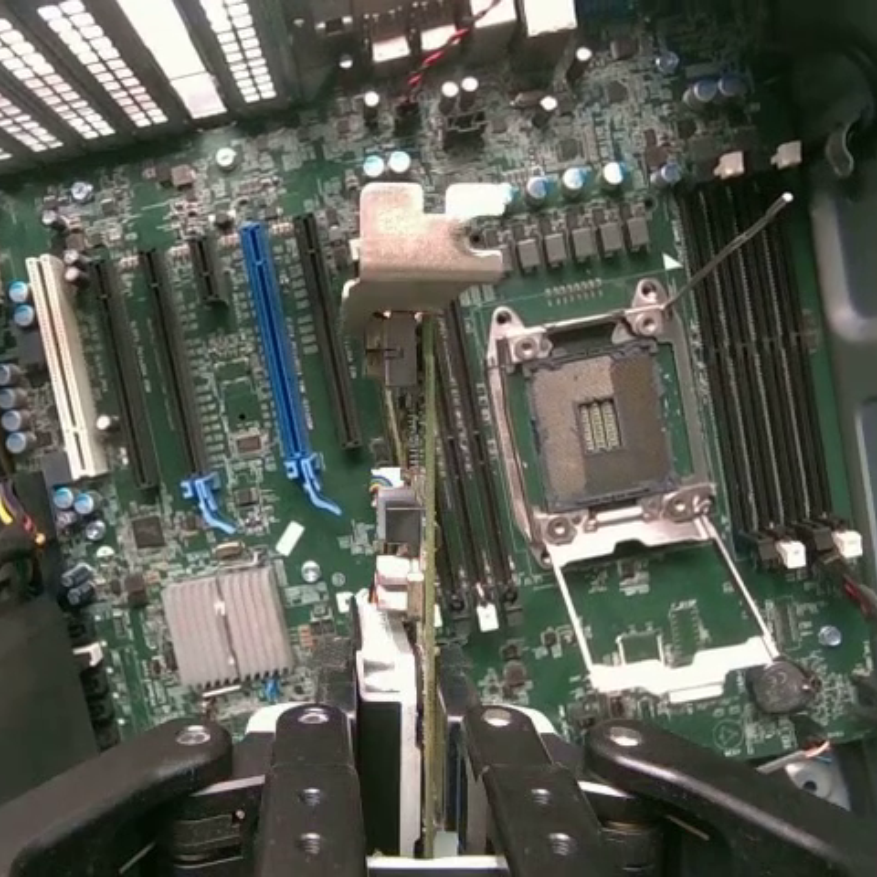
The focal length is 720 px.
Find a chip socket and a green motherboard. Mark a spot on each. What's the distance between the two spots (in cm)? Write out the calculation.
Chip socket: at (602, 439), depth ≈ 27.6 cm
Green motherboard: at (163, 211), depth ≈ 28.0 cm
Gap in the image plane ≈ 19.2 cm
Depth gap = 28.0 - 27.6 = 0.4 cm
Straight-line distance = √(gap in the image plane² + depth gap²) = √(19.2² + 0.4²) = 19.2 cm
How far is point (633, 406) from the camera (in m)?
0.275
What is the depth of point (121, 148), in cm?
27.9
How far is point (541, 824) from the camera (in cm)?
8.1
